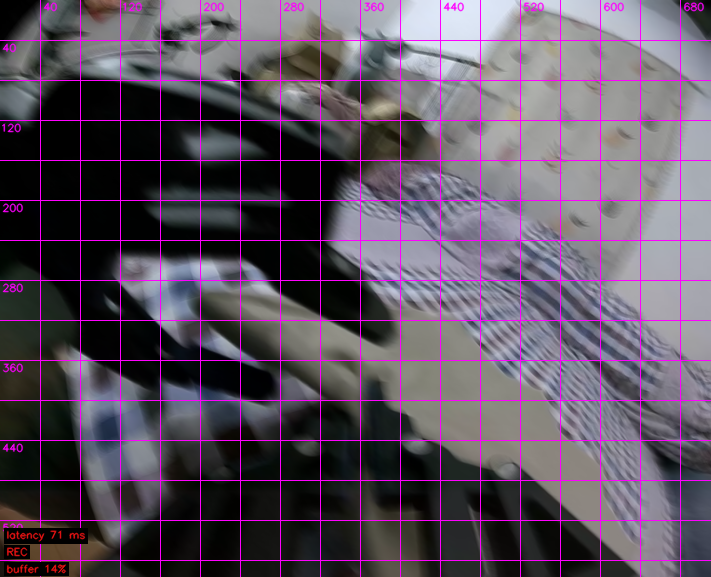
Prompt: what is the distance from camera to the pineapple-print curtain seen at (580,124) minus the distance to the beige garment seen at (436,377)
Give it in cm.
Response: 69.3 centimeters

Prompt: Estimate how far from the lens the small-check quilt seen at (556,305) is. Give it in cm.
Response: 72.6 centimeters

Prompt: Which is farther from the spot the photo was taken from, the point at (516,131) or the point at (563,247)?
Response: the point at (516,131)

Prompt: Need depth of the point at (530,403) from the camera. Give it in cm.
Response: 29.2 centimeters

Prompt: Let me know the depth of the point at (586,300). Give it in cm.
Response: 67.3 centimeters

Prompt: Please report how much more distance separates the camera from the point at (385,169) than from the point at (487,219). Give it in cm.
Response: 17.9 centimeters

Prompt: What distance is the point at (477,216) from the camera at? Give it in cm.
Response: 88.8 centimeters

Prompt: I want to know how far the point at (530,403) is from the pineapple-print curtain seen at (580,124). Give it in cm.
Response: 145.6 centimeters

